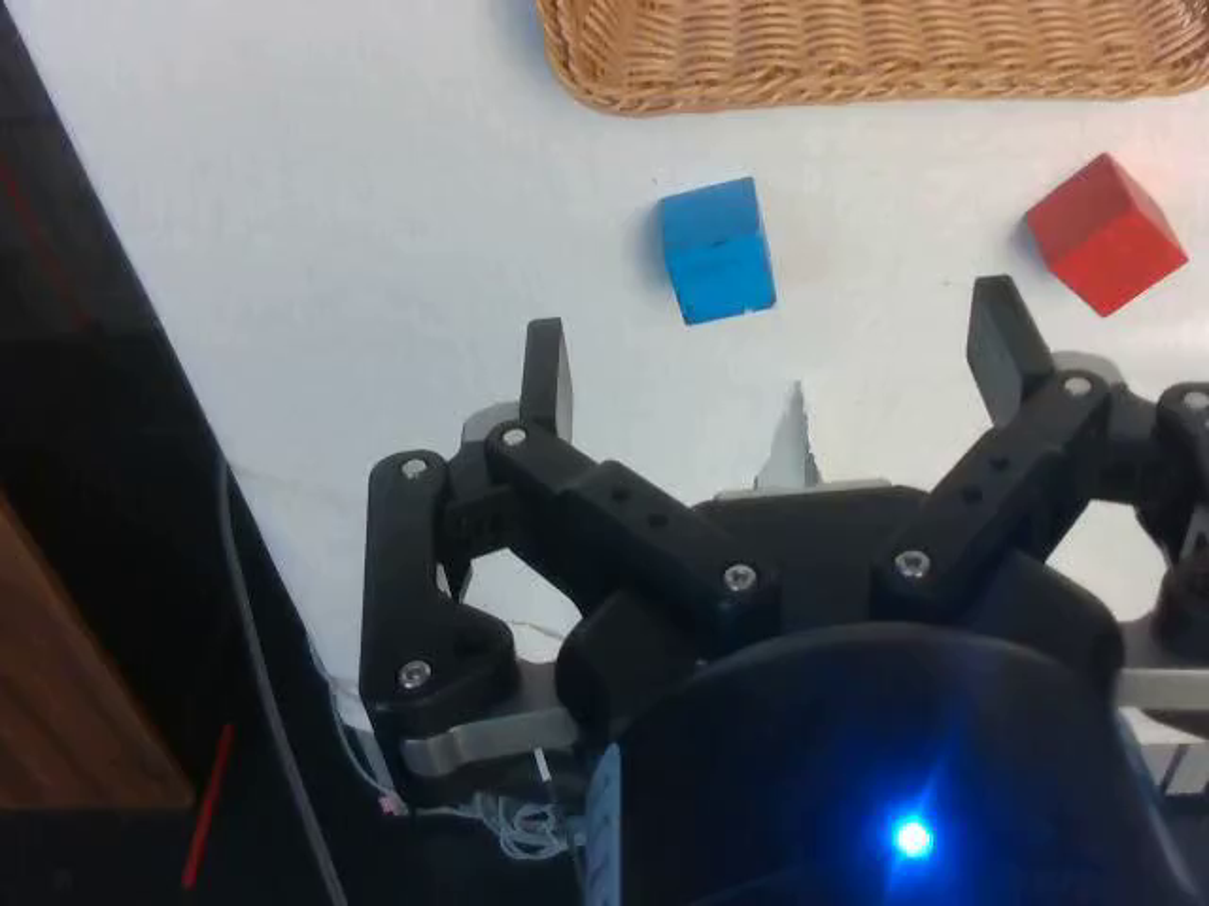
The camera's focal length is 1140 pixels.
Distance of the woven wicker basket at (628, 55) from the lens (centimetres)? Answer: about 50.5 cm
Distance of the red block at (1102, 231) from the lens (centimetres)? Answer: about 55.5 cm
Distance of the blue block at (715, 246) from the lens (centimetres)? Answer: about 56.4 cm
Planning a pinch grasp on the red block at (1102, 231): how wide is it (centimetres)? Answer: about 5.8 cm
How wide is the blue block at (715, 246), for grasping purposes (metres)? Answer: about 0.051 m
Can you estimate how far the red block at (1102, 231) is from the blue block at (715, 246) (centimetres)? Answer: about 18.5 cm
